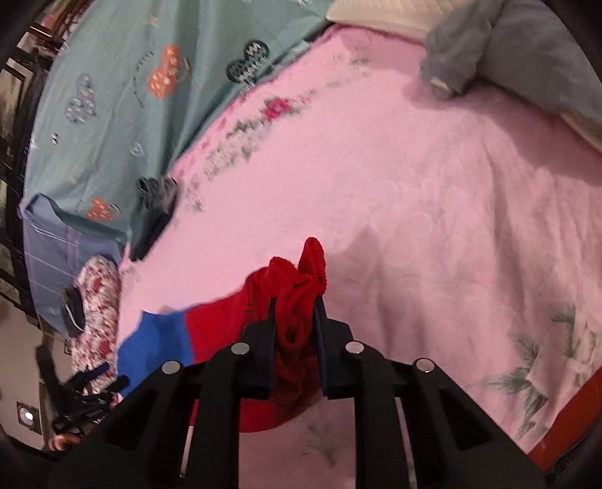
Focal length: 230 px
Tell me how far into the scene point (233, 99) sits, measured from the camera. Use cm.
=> about 54.3 centimetres
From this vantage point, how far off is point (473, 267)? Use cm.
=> about 11.9 centimetres
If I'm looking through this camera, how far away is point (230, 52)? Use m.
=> about 0.450 metres
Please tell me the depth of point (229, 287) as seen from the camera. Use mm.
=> about 271 millimetres
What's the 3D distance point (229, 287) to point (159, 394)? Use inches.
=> about 8.9 inches
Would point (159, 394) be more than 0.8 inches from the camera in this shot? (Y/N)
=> Y
